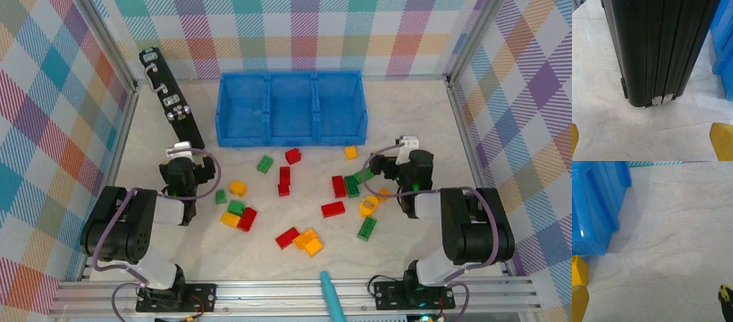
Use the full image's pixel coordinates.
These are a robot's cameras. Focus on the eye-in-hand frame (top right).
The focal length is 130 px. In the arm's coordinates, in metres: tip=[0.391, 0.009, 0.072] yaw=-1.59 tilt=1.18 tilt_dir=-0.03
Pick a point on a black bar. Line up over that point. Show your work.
Black bar: at (657, 50)
Spot straight below the gripper: (642, 150)
Error right in the picture ~ 0.008 m
Error up in the picture ~ 0.037 m
Picture right, in the arm's axes = (cos(yaw), sin(yaw)) = (cos(-1.59), sin(-1.59)) = (-0.019, -1.000)
Picture up, in the arm's axes = (-sin(yaw), cos(yaw)) = (1.000, -0.019)
Move = error right * picture right + error up * picture up = 0.008 * (-0.019, -1.000) + 0.037 * (1.000, -0.019) = (0.037, -0.009) m
New position = tip + move = (0.391, 0.009) + (0.037, -0.009) = (0.428, 0.000) m
Length of the move = sqrt(0.037**2 + (-0.009)**2) = 0.038 m
Lined up before the move (within 0.02 m)? 0.038 >= 0.02, so no
